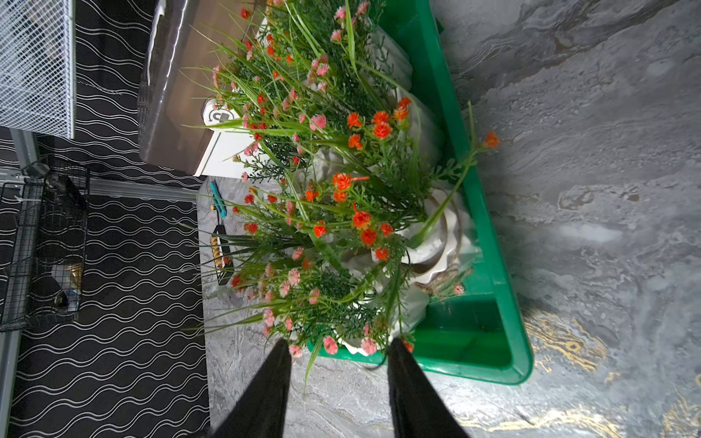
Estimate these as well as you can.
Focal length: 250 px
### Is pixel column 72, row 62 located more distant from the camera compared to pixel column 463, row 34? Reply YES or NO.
YES

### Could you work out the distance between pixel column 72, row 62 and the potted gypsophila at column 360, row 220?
~498 millimeters

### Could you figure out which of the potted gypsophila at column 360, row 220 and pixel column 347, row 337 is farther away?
pixel column 347, row 337

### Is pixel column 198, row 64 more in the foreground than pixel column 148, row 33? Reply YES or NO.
YES

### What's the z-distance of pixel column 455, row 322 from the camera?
~254 millimeters

